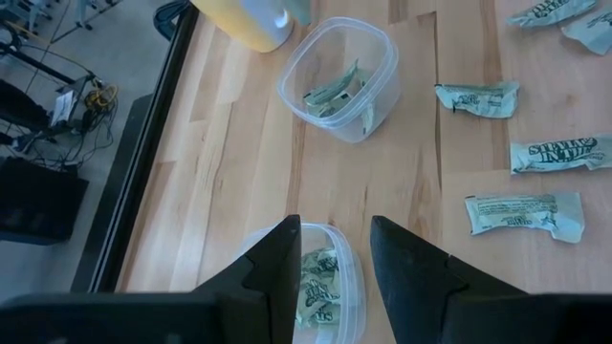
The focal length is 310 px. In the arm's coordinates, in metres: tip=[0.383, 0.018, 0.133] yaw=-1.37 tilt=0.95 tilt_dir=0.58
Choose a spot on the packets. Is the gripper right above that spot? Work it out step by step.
Packets: pixel (560, 152)
Where the gripper would land: (411, 284)
Offset right in the image ~ 0.100 m
Offset up in the image ~ 0.062 m
Image right, in the arm's axes = (cos(yaw), sin(yaw)) = (cos(-1.37), sin(-1.37)) = (0.199, -0.980)
Image up, in the arm's axes = (-sin(yaw), cos(yaw)) = (0.980, 0.199)
Move = offset right * image right + offset up * image up = 0.100 * (0.199, -0.980) + 0.062 * (0.980, 0.199) = (0.081, -0.086) m
Target = tip + move = (0.383, 0.018) + (0.081, -0.086) = (0.464, -0.068) m
Distance to move = sqrt(0.081**2 + (-0.086)**2) = 0.118 m
Lined up (within 0.02 m)? 0.118 >= 0.02, so no
